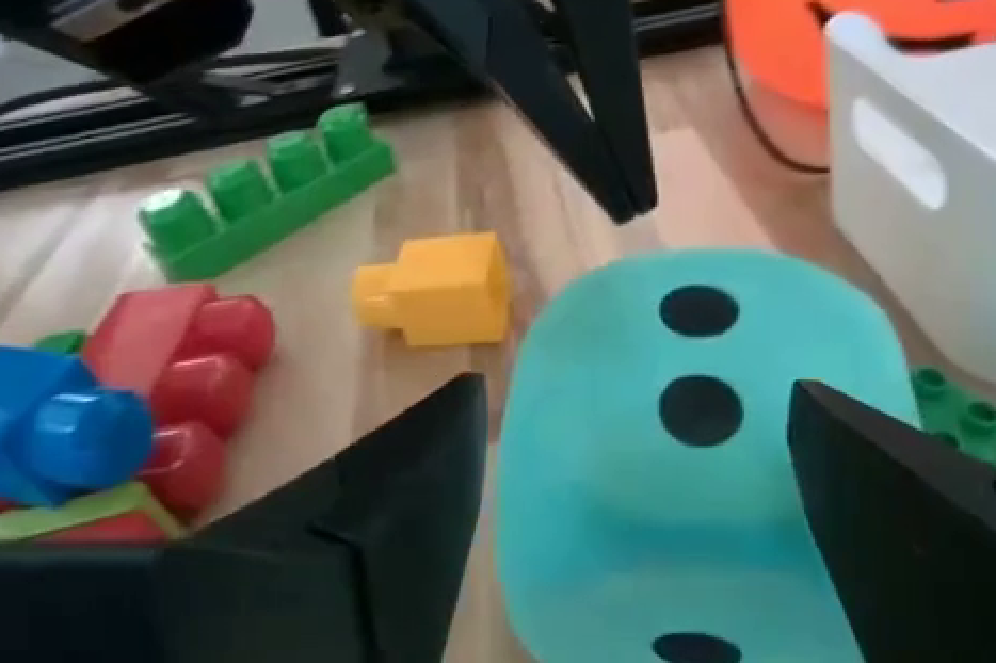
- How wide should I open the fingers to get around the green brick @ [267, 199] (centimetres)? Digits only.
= 3.9
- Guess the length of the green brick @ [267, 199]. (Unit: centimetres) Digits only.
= 12.4
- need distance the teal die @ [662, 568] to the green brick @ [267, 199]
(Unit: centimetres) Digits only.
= 29.2
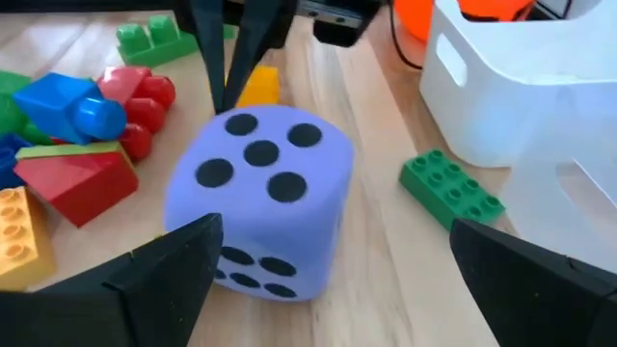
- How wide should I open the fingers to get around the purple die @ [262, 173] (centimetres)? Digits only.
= 7.4
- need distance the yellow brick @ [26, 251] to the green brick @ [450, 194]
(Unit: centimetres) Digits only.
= 25.5
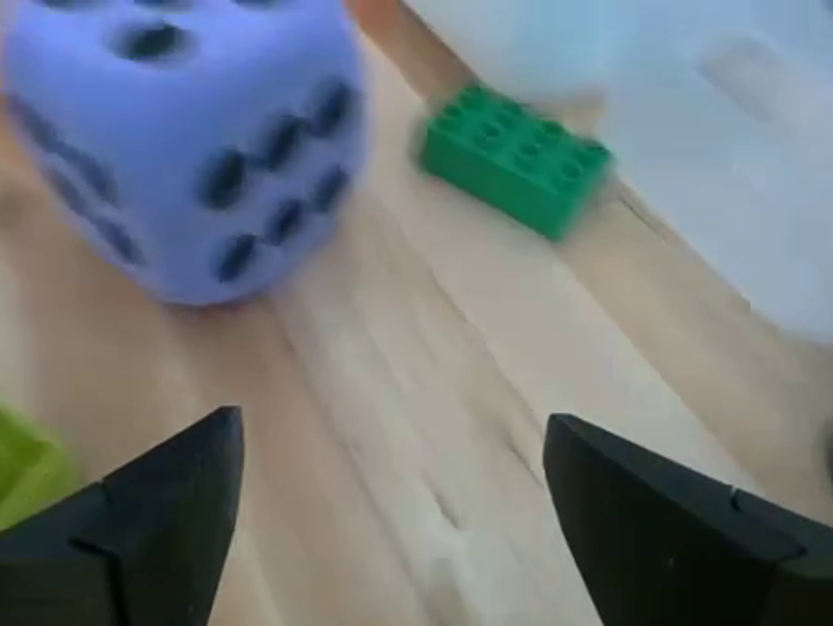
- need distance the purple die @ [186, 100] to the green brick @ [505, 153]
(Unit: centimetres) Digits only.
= 12.0
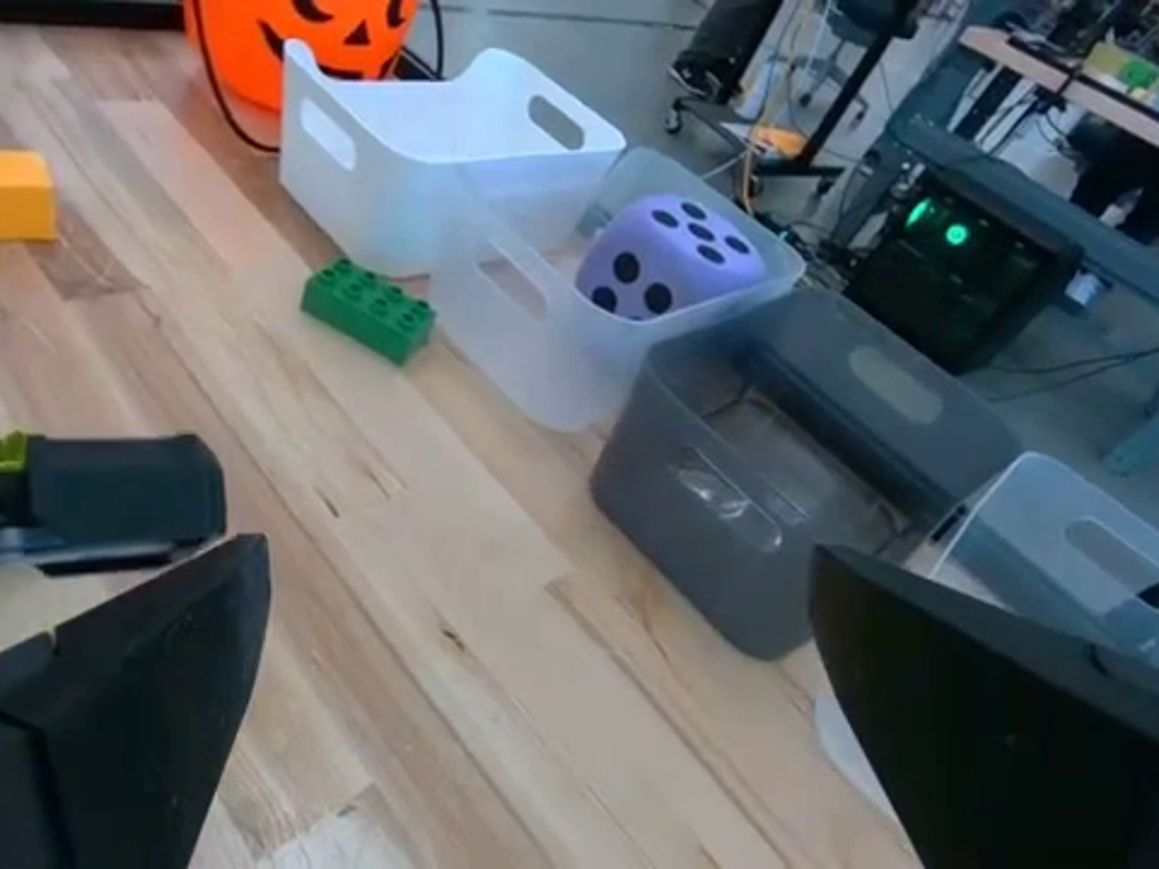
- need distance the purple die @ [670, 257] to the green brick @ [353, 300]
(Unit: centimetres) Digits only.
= 16.9
